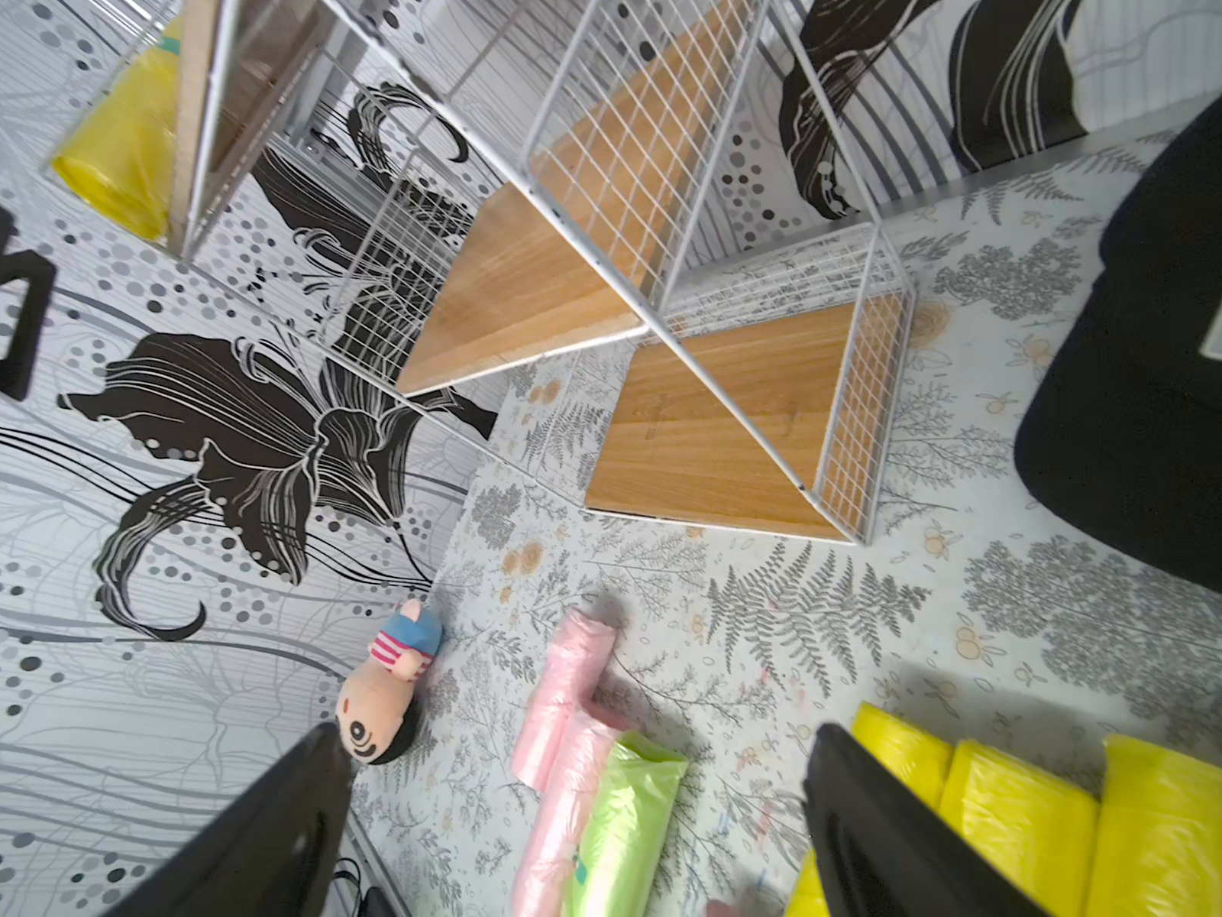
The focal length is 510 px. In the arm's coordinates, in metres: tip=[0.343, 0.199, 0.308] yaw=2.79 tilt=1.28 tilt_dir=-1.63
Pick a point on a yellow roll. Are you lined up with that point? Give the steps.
Yellow roll: at (1019, 813)
Spot straight below the gripper: (983, 862)
Error right in the picture ≈ 0.029 m
Error up in the picture ≈ 0.013 m
Picture right, in the arm's axes = (cos(yaw), sin(yaw)) = (cos(2.79), sin(2.79)) = (-0.939, 0.344)
Picture up, in the arm's axes = (-sin(yaw), cos(yaw)) = (-0.344, -0.939)
Move = error right · picture right + error up · picture up = 0.029 · (-0.939, 0.344) + 0.013 · (-0.344, -0.939) = (-0.032, -0.002) m
Target = tip + move = (0.343, 0.199) + (-0.032, -0.002) = (0.311, 0.197) m
Distance to move = √((-0.032)² + (-0.002)²) = 0.032 m
Lined up (within 0.02 m)? 0.032 ≥ 0.02, so no
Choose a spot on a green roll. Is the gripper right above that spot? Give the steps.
Green roll: at (626, 829)
Spot straight below the gripper: (983, 862)
Error right in the picture ≈ -0.193 m
Error up in the picture ≈ 0.023 m
Picture right, in the arm's axes = (cos(yaw), sin(yaw)) = (cos(2.79), sin(2.79)) = (-0.939, 0.344)
Picture up, in the arm's axes = (-sin(yaw), cos(yaw)) = (-0.344, -0.939)
Move = error right · picture right + error up · picture up = -0.193 · (-0.939, 0.344) + 0.023 · (-0.344, -0.939) = (0.173, -0.088) m
Target = tip + move = (0.343, 0.199) + (0.173, -0.088) = (0.516, 0.111) m
Distance to move = √(0.173² + (-0.088)²) = 0.194 m
Lined up (within 0.02 m)? 0.194 ≥ 0.02, so no
